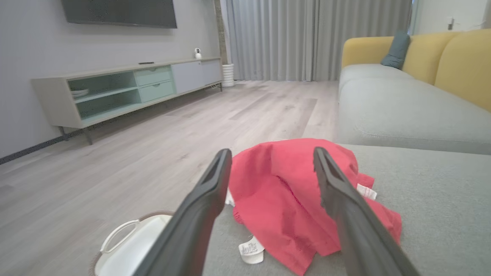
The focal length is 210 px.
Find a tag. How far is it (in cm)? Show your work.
Pixel: (251, 248)
Endpoints: (246, 242), (258, 262)
Size in pixels = √((258 − 246)² + (262 − 242)²) = 23 px
Real size ≈ 2.9 cm
Distance from the camera = focal length × real size / size in pixels = 210 × 2.9 / 23 = 26.5 cm
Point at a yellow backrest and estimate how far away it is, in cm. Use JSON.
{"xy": [490, 65], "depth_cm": 87.2}
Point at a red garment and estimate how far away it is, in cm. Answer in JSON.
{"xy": [279, 211], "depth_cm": 26.0}
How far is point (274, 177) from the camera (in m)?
0.28
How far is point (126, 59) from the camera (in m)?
2.07
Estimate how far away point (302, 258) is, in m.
0.23
